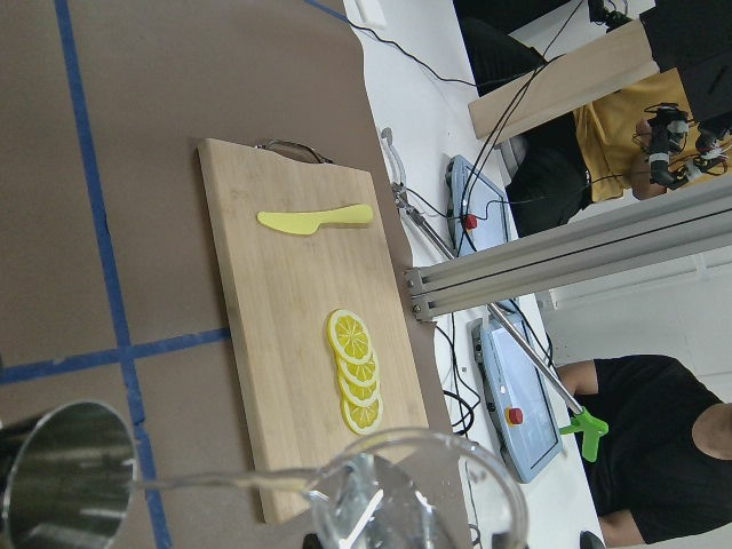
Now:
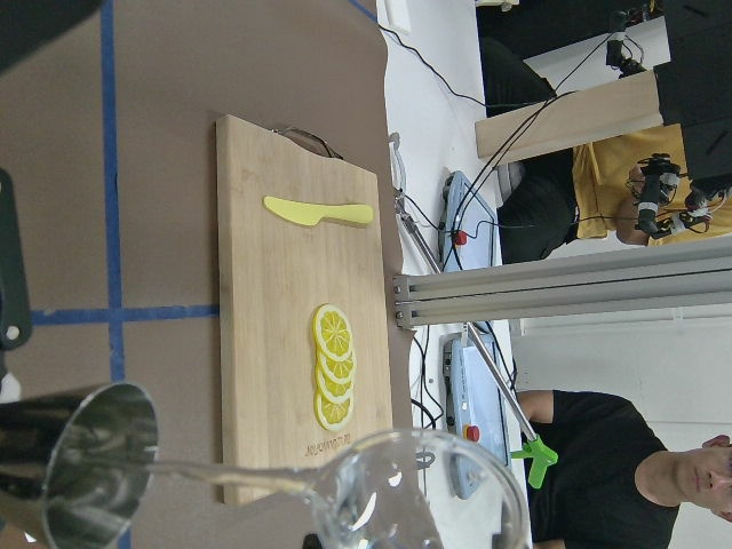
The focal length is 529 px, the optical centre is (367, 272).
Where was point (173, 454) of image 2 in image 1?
[200, 480]
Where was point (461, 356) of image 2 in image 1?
[491, 339]
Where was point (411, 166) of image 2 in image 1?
[408, 158]
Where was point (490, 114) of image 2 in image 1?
[481, 93]
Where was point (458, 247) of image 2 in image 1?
[469, 231]
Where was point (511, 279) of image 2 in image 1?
[526, 253]
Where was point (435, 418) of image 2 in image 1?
[472, 406]
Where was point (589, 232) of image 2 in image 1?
[604, 194]
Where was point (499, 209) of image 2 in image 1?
[507, 187]
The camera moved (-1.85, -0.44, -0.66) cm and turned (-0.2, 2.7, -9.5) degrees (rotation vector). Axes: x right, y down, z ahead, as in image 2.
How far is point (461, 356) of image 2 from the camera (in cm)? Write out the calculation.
Same point in image 1: (491, 339)
Lens distortion: small
Corrected for the turn = (491, 339) rotated by (0.2, -2.7, 9.5) degrees = (453, 354)
Shift in x = 453 - 461 = -8 px, too small to triangulate
Depth ~ 100.8 cm
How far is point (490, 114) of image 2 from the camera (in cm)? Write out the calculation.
Same point in image 1: (481, 93)
Lens distortion: small
Corrected for the turn = (481, 93) rotated by (0.2, -2.7, 9.5) degrees = (483, 112)
Shift in x = 483 - 490 = -7 px, too small to triangulate
Depth ~ 149.7 cm
